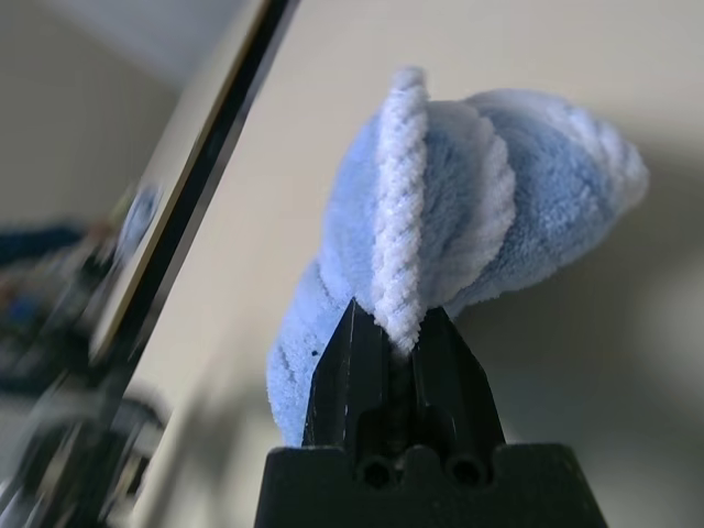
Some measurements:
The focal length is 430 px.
I'm trying to tell which is farther from the camera, the spot at [583, 305] or the spot at [546, 63].
the spot at [546, 63]
Depth to the spot at [79, 509], please. Write numbers in words.
twenty-seven centimetres
What's the camera's distance to the spot at [664, 191]? Write numbers in words.
fifteen centimetres
Please tell me the depth of the spot at [18, 466] as seen from the camera. Write numbers in words.
twenty-seven centimetres
